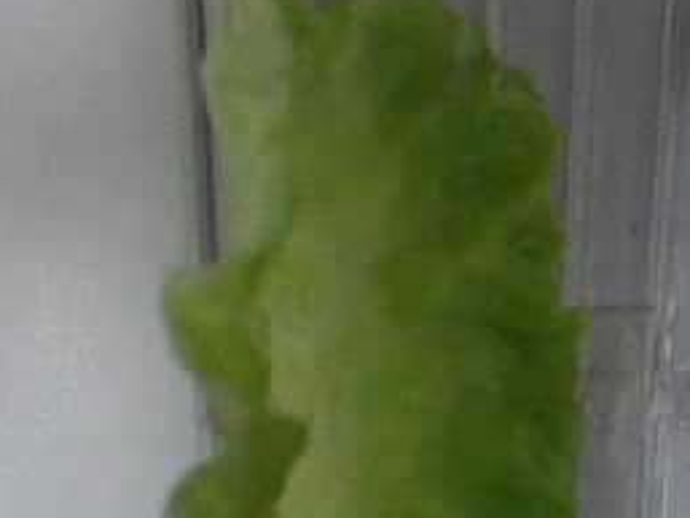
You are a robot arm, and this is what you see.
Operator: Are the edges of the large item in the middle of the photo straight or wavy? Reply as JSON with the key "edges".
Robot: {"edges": "wavy"}
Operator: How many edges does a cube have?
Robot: A cube has 12 edges.
Operator: Give me the direct distance from pixel x=492, y=296 to the ruffled green toy lettuce leaf at x=382, y=505. (in inches) A rough figure will do. Reply in plain English.
Robot: In the real scene, pixel x=492, y=296 and the ruffled green toy lettuce leaf at x=382, y=505 are separated by 1 in, point to point.
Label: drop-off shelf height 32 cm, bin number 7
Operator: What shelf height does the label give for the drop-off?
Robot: The label gives a drop-off shelf height of 32 cm.
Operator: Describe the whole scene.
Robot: A ruffled, leafy green item that looks like lettuce fills the middle of the view. A plain pale grey surface lies to its left, and a grey surface with vertical lines or ridges is on its right. The picture is somewhat blurry.
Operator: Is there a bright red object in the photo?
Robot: No, there isn't.
